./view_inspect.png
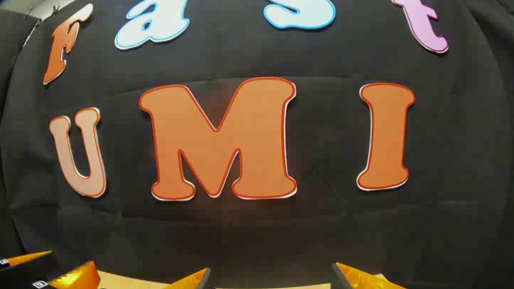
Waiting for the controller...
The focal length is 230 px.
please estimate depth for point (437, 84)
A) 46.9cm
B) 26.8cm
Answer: A
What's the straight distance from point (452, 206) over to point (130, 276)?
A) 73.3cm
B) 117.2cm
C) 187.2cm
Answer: B
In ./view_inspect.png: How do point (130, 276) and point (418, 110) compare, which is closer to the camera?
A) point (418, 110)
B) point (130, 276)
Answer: A
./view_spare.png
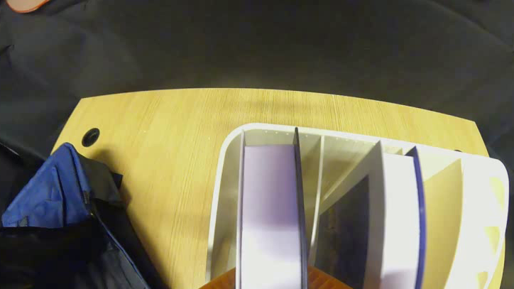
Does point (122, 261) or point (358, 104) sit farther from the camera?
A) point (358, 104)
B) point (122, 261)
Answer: A
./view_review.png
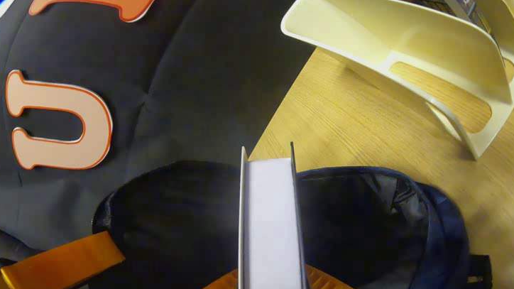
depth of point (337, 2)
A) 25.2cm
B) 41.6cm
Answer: A
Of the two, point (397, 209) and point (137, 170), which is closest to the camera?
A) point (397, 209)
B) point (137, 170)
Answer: A
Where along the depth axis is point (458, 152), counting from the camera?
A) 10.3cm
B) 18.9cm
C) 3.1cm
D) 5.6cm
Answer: B
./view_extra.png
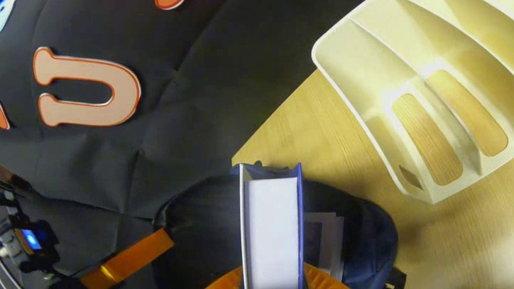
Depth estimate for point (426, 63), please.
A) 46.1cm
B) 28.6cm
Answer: B
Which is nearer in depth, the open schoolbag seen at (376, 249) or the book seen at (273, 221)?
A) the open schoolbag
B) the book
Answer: B
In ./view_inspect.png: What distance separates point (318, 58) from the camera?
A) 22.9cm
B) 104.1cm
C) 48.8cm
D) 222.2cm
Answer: C
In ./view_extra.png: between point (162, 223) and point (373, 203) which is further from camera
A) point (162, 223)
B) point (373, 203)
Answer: B
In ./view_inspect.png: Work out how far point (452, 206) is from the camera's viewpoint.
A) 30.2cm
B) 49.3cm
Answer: B
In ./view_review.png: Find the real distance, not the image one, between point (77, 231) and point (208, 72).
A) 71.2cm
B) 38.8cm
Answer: A
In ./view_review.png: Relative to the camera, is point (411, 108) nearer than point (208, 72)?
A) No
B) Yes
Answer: B
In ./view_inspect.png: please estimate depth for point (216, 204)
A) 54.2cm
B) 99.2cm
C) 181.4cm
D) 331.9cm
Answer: A
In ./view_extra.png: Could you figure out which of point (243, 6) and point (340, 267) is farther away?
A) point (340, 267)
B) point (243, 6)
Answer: B
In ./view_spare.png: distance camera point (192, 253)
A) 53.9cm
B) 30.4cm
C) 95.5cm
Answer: B
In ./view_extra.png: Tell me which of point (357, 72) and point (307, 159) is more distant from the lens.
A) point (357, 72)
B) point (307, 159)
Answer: B
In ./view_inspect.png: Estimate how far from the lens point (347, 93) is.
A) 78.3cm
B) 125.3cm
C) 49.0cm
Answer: C
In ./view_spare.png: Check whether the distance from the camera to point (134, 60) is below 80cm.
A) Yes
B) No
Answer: A
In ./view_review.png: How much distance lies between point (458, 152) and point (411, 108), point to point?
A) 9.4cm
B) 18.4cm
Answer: A
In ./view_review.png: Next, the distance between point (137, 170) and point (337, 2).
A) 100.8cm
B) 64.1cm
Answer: B
